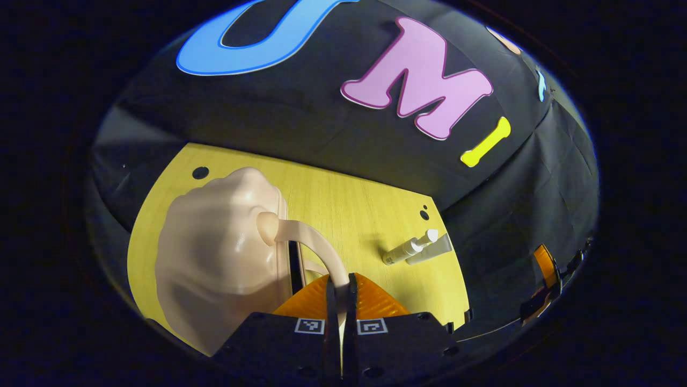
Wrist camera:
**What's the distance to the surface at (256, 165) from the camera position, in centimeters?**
Maybe 48.1 cm.

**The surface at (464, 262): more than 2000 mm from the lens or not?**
no

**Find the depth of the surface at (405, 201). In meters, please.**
Estimated at 0.723 m.

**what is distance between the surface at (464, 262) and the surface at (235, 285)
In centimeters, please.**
About 110.6 cm apart.

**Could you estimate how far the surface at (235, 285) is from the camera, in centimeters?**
It's 8.2 cm away.

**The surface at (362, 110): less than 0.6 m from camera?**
yes

